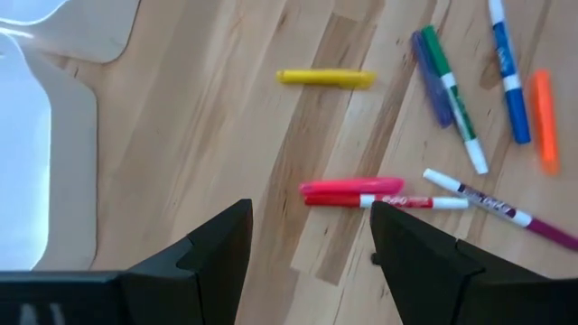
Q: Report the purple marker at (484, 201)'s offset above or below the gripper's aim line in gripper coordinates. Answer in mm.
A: Down: 56 mm
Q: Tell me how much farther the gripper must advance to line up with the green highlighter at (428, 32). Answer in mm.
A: Around 182 mm
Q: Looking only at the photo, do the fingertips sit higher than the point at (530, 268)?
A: Yes
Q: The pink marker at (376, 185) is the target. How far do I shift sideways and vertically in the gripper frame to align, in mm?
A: Right: 61 mm; down: 45 mm
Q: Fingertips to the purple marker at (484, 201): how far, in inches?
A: Around 8 in
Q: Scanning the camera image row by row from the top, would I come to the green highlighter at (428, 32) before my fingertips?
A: Yes
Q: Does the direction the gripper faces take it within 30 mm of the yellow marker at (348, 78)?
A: No
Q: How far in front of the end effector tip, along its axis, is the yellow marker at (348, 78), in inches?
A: Around 7 in
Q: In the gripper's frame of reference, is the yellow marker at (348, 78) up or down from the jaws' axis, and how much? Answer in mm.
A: Up: 40 mm
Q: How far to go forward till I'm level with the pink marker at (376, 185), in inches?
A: Around 5 in
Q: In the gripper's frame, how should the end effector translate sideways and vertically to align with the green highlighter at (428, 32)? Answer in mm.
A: Right: 110 mm; up: 78 mm
